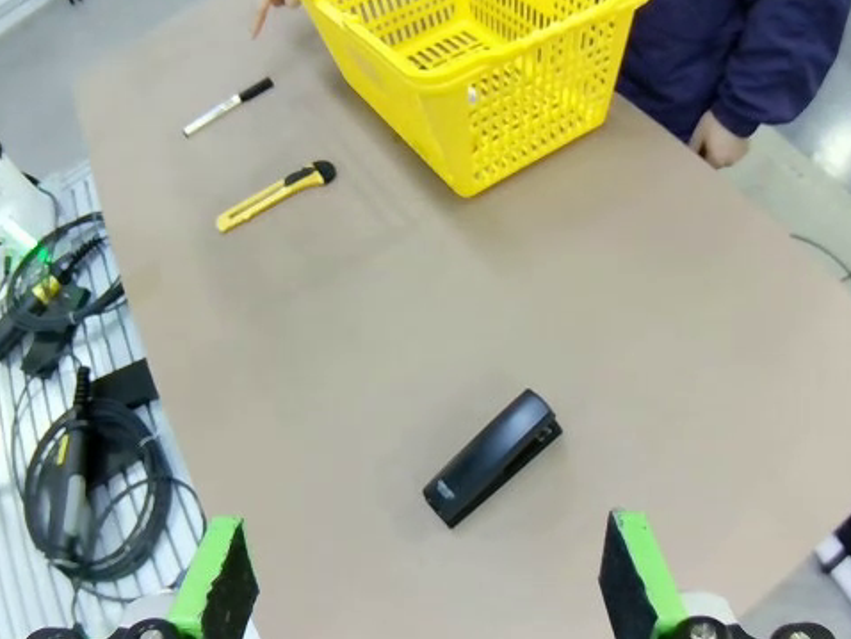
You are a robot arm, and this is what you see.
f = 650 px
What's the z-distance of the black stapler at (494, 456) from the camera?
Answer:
0.458m
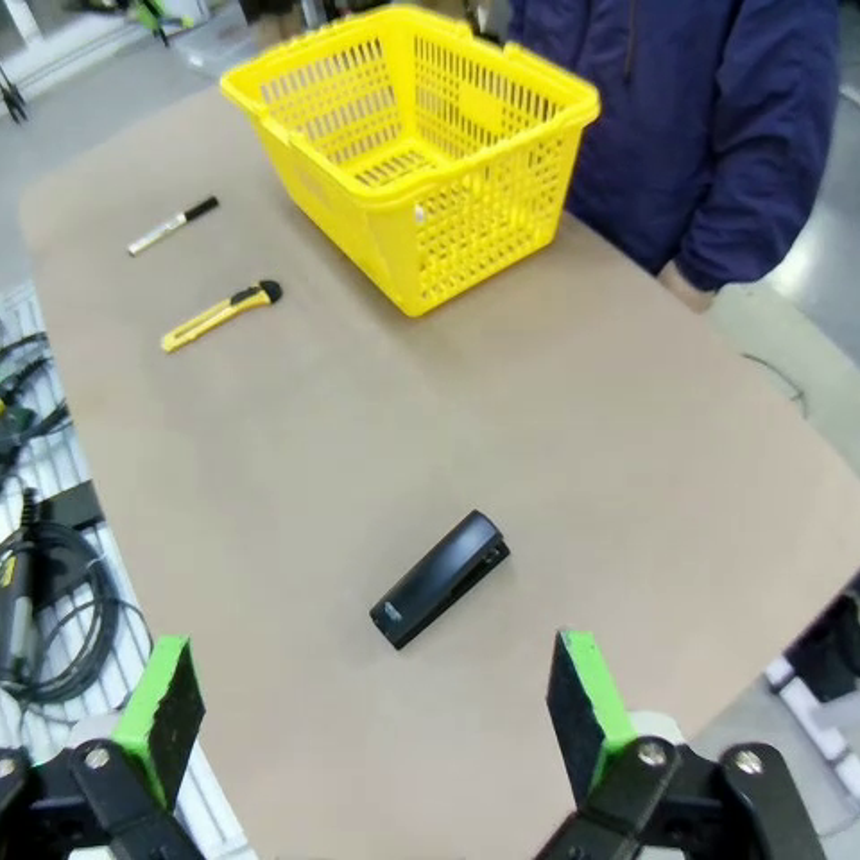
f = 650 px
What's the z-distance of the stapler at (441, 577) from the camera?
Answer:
0.459m
